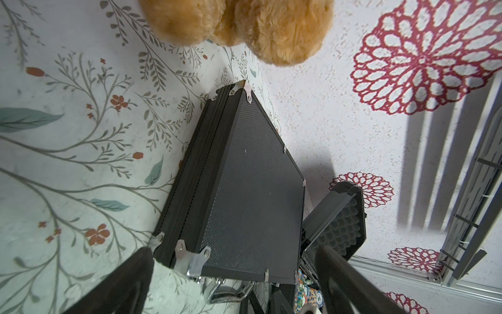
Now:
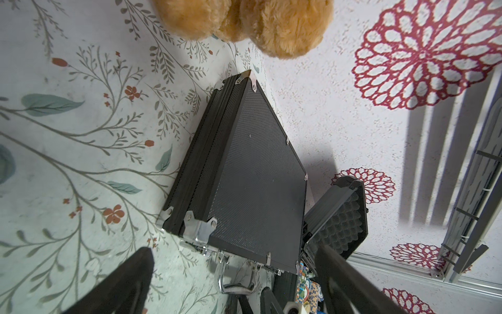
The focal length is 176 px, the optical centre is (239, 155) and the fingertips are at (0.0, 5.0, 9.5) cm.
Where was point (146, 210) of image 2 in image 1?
[134, 228]
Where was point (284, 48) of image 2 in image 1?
[281, 55]
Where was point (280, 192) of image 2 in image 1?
[277, 201]
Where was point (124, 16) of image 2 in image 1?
[110, 20]
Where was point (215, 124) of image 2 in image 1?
[208, 139]
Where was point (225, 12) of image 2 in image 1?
[219, 16]
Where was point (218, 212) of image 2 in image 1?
[211, 238]
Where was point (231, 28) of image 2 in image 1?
[226, 32]
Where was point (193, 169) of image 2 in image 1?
[186, 187]
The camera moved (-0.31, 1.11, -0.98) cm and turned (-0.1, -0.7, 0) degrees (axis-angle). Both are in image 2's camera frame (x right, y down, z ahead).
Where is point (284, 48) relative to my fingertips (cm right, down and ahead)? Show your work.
Match in image 1: (281, 55)
Lens distortion: small
With the camera's turn undone = (281, 55) rotated by (0.1, 0.7, 0) degrees = (283, 54)
Disparity in y = 54 - 48 = 6 px, too small to triangulate
Depth by eye: about 16.3 cm
Right of the camera: about 4.2 cm
Down from the camera: about -9.4 cm
Offset = (right, down, depth) - fingertips = (4.2, -9.4, 16.3) - (0.0, 5.0, 9.5) = (4.2, -14.4, 6.8) cm
Between the fingers? no
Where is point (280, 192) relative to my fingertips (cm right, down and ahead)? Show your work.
Match in image 1: (277, 201)
Lens distortion: small
With the camera's turn undone = (277, 201) rotated by (0.1, 0.7, 0) degrees = (279, 201)
Disparity in y = 201 - 192 = 9 px, too small to triangulate
Depth by eye: about 28.4 cm
Right of the camera: about 6.6 cm
Down from the camera: about 5.6 cm
Offset = (right, down, depth) - fingertips = (6.6, 5.6, 28.4) - (0.0, 5.0, 9.5) = (6.6, 0.6, 18.9) cm
Between the fingers? no
